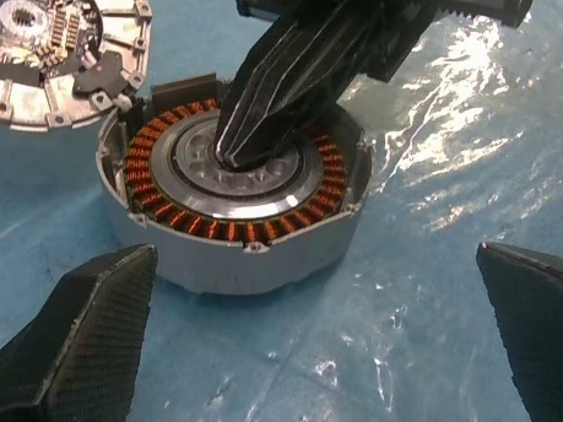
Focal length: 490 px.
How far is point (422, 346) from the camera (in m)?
0.154
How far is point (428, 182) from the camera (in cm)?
21.3
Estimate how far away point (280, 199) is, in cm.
15.3
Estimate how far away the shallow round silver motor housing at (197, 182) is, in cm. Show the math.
Actual size ≈ 8.4 cm
Endpoints: (97, 158), (357, 221)
Apparent size = √((357 − 97)² + (221 − 158)²) = 268 px
Distance from the camera = focal length × actual size / apparent size = 490 × 8.4 / 268 = 15.4 cm
